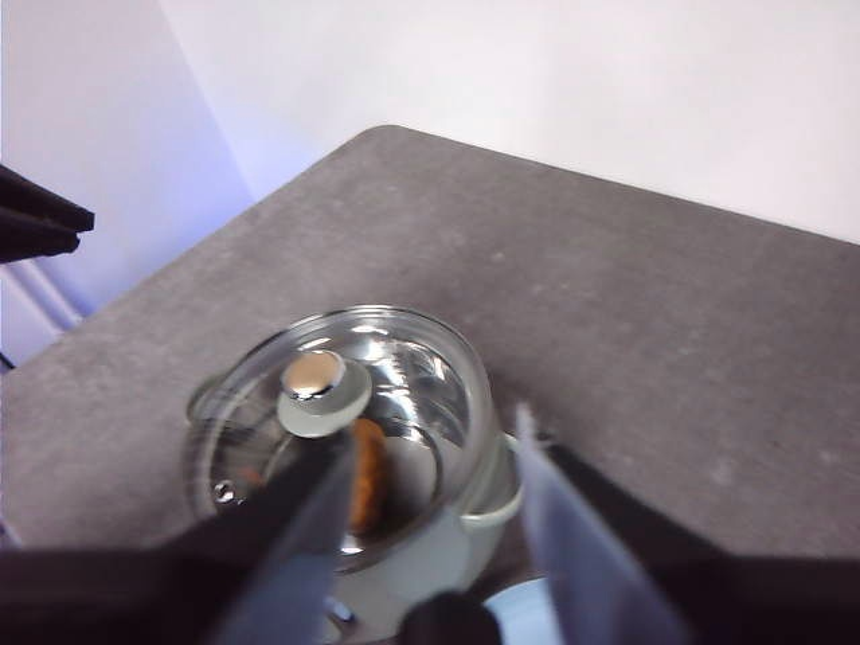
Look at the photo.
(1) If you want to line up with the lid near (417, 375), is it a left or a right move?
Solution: Left
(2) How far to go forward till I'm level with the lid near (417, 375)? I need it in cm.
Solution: Around 36.2 cm
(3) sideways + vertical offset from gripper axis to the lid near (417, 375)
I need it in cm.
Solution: 2.0 cm to the left, then 16.5 cm down
